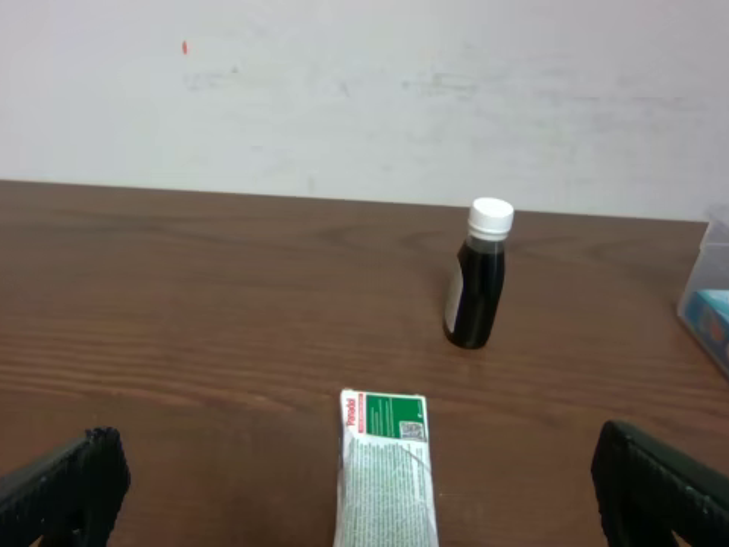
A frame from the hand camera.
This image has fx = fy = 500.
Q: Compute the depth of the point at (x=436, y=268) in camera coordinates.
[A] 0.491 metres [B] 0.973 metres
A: A
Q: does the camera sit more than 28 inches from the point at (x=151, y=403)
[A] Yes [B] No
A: B
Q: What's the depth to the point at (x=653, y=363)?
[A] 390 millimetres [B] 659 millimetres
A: A
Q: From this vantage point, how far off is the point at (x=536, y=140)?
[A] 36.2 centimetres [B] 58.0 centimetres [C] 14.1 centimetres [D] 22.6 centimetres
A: B
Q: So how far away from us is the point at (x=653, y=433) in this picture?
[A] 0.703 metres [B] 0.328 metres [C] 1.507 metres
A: B
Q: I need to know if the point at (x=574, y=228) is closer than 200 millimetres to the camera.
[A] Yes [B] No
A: B
